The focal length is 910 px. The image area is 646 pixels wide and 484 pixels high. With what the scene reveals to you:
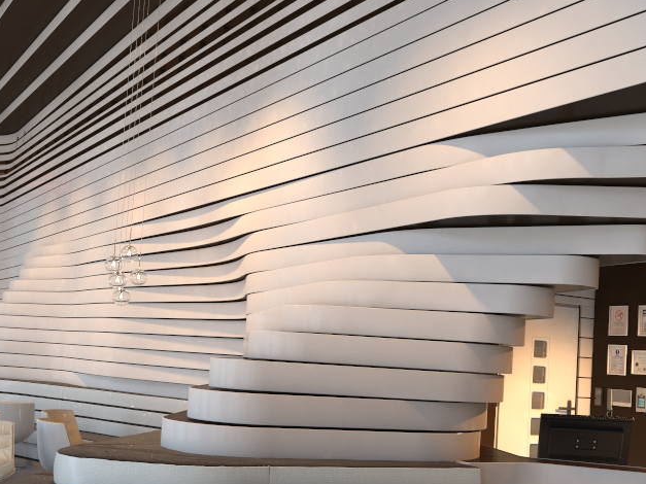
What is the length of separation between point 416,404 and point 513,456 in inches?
38.5

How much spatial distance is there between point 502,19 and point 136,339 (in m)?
6.67

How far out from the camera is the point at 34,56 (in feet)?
44.1

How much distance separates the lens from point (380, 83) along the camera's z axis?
6390 mm

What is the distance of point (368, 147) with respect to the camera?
21.1 feet

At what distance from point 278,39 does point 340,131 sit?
58.9 inches

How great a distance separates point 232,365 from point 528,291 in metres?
1.79

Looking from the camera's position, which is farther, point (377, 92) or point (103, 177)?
point (103, 177)

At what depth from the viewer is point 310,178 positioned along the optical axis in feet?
23.4

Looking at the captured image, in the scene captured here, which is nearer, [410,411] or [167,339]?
[410,411]

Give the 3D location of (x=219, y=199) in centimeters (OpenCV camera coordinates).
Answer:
(-96, -39, 854)

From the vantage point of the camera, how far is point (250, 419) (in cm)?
494

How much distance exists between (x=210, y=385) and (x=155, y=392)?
553 cm

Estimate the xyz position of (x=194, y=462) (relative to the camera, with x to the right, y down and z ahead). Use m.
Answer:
(-0.64, 1.10, 4.49)

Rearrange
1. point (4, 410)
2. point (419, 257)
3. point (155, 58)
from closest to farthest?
point (419, 257)
point (4, 410)
point (155, 58)

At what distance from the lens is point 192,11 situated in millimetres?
9946

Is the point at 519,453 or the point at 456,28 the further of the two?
the point at 519,453

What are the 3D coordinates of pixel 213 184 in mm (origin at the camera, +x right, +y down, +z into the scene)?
(-1038, -538, 8695)

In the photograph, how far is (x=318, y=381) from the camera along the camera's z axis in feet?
17.0

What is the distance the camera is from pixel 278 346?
5.40m

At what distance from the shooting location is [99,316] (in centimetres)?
1133

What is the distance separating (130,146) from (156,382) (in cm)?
283

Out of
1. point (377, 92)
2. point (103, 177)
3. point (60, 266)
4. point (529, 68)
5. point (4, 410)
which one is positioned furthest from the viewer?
point (60, 266)
